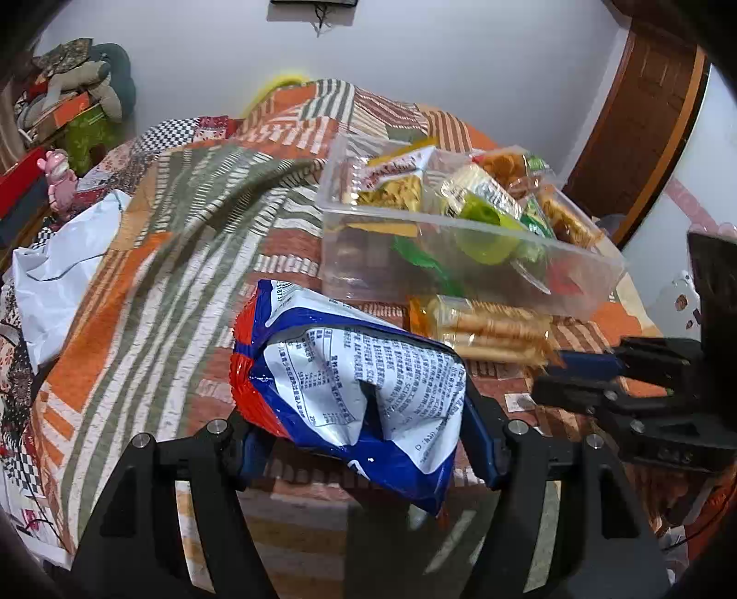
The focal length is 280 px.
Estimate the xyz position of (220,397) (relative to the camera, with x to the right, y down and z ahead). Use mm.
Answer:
(-77, 52, 126)

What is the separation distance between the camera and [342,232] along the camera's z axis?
148mm

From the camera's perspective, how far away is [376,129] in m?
0.49

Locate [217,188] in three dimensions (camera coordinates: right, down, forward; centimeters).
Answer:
(-13.4, -9.6, 21.0)

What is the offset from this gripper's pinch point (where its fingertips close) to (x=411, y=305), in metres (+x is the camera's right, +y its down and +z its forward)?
(0.027, -0.030, 0.051)

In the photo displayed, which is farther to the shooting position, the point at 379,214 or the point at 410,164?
the point at 410,164

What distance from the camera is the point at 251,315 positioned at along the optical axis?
0.294 feet

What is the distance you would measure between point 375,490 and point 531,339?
0.406ft

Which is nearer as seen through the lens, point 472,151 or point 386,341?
point 386,341

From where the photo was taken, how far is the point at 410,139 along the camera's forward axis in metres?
0.54

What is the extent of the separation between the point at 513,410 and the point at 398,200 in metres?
0.14

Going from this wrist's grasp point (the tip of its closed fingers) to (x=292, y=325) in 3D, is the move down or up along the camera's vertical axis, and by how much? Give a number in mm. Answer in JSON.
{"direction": "up", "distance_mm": 27}

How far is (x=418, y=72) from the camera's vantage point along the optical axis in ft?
3.76

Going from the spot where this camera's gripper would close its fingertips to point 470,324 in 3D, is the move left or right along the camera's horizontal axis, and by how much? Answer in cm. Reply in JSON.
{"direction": "right", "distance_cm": 5.6}

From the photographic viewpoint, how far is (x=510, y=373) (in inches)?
6.41

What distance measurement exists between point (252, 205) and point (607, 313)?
15.34 inches

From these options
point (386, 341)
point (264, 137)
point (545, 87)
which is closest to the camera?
point (386, 341)

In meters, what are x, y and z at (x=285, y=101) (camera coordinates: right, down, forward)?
(-0.206, -0.482, 0.551)

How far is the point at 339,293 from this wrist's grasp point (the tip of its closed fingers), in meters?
0.07

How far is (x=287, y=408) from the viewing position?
70 mm

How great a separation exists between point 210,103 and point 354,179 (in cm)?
145.5

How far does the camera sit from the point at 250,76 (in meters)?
0.98

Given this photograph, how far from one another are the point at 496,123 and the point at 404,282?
1880 millimetres

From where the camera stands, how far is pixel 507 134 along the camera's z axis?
1521 millimetres

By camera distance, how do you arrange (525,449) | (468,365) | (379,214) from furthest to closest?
1. (468,365)
2. (379,214)
3. (525,449)

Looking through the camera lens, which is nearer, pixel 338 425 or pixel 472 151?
pixel 338 425

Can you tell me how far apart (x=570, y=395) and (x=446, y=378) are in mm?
88
